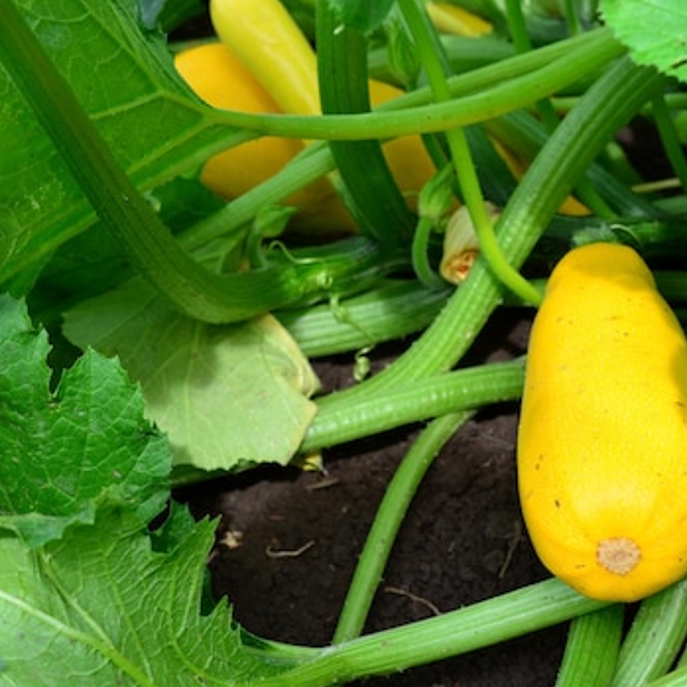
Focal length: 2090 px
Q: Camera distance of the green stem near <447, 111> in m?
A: 1.091
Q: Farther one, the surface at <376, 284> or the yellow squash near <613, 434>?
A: surface at <376, 284>
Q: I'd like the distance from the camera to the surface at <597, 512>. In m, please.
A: 1.014
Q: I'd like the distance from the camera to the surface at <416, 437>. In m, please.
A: 1.253
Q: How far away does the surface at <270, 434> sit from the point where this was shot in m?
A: 1.179
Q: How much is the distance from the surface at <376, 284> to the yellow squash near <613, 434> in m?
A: 0.300
